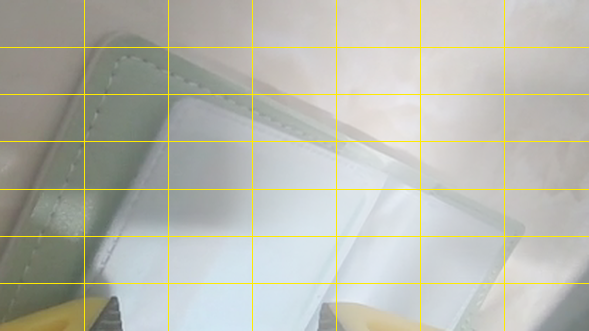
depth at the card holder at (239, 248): 4 inches
